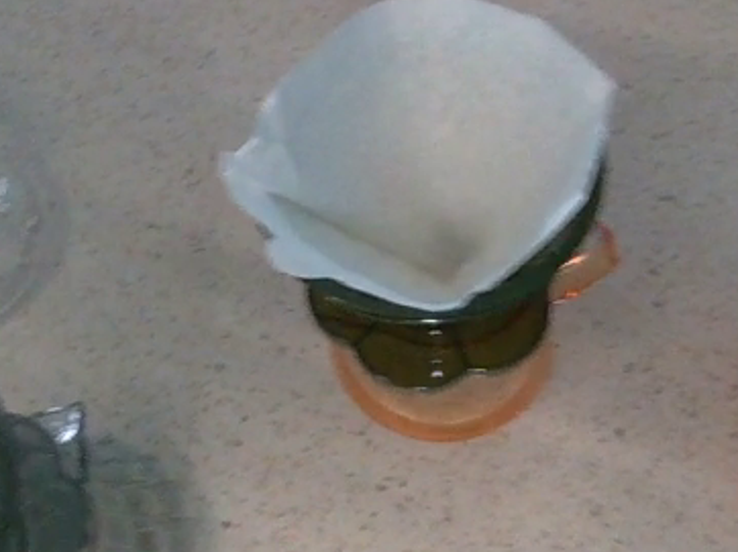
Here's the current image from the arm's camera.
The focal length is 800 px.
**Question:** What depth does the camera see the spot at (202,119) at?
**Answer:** 45.6 centimetres

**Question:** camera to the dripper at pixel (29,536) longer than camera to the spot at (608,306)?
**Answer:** nope

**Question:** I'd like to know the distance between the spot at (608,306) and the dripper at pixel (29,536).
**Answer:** 28.2 centimetres

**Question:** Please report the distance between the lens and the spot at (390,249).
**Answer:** 28.6 centimetres

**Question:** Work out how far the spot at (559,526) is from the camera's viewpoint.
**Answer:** 35.1 centimetres

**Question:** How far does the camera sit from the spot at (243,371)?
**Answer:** 38.9 centimetres

